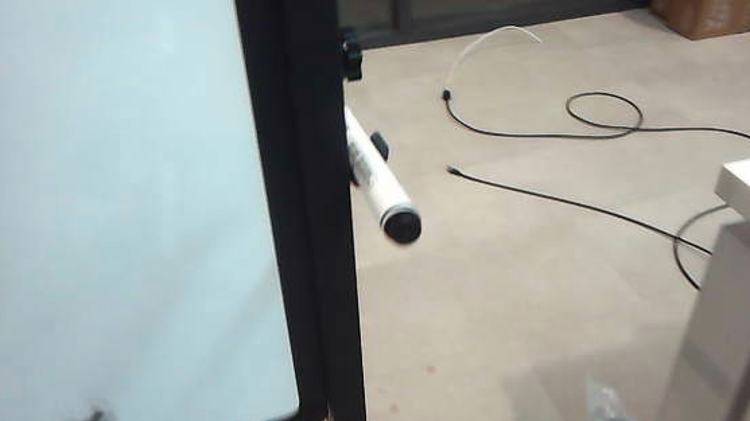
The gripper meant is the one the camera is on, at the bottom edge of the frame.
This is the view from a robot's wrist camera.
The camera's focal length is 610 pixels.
For alignment with the whiteboard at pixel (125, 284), would you move the gripper left or right? -> left
In the approach direction, what's the distance between the fingertips and the whiteboard? Round it. -> 15 cm
